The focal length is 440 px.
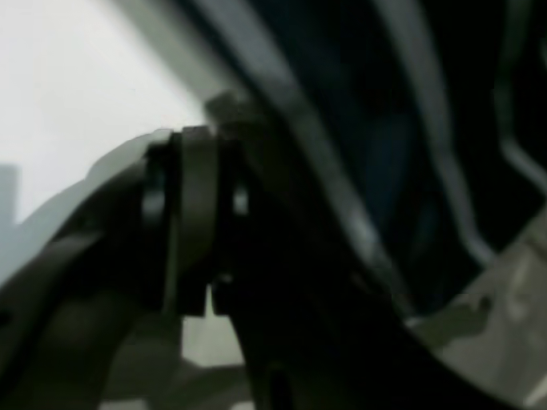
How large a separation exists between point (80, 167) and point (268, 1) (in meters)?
0.072

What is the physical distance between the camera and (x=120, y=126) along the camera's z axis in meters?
0.117

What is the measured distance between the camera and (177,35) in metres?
0.116

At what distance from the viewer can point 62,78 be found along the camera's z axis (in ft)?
0.354

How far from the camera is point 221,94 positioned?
123mm

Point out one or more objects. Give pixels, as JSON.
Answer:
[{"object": "shirt", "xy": [354, 43]}]

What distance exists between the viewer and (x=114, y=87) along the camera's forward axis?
4.48 inches

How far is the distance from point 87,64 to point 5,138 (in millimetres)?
30

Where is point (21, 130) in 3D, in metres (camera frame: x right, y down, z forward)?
(-0.068, -0.020, 0.107)

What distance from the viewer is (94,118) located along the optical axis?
11.4cm

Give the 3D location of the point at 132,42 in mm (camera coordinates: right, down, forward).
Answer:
(-39, -45, 112)

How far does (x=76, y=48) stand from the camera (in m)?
0.107

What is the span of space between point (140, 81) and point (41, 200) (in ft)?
0.145

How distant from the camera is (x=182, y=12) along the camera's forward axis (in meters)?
0.115

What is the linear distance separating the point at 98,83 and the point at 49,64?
1.4cm
